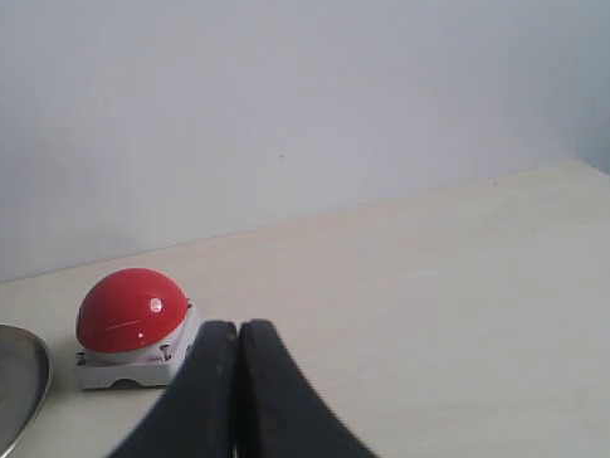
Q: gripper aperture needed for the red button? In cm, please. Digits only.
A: 8.4
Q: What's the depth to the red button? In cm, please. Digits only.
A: 46.9
